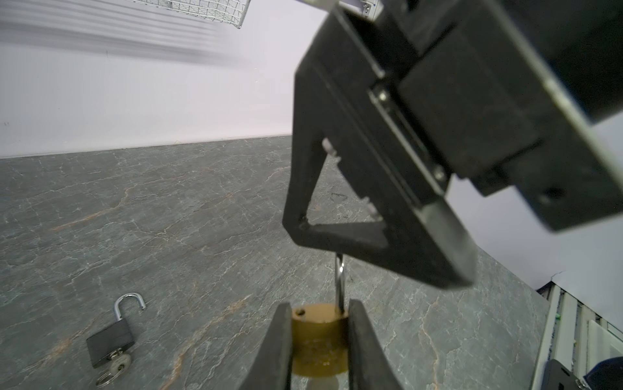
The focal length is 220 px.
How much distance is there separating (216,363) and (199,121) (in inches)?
19.83

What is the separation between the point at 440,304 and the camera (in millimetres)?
369

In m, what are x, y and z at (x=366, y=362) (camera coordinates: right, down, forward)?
(0.014, 0.045, 0.062)

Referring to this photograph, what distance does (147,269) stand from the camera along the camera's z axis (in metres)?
0.295

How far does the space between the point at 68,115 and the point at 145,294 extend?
1.272ft

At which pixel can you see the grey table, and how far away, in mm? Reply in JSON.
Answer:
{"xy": [202, 219], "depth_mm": 378}

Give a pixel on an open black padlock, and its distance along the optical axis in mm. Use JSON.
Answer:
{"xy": [109, 339], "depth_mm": 223}

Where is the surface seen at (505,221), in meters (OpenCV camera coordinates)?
(0.435, 0.062, 0.502)

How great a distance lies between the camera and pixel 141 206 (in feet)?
1.204

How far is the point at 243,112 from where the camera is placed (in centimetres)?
61.7

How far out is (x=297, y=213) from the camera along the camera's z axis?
9.6 centimetres

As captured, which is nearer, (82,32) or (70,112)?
(82,32)

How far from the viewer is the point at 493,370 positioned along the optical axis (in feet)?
1.011

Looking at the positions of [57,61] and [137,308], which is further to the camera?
[57,61]

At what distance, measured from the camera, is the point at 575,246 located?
1.471ft

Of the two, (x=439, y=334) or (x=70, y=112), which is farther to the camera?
(x=70, y=112)

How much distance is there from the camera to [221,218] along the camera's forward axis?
389mm

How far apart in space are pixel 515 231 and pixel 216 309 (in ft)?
2.034

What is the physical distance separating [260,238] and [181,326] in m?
0.155

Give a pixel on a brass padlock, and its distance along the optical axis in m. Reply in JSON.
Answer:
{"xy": [318, 340], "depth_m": 0.074}
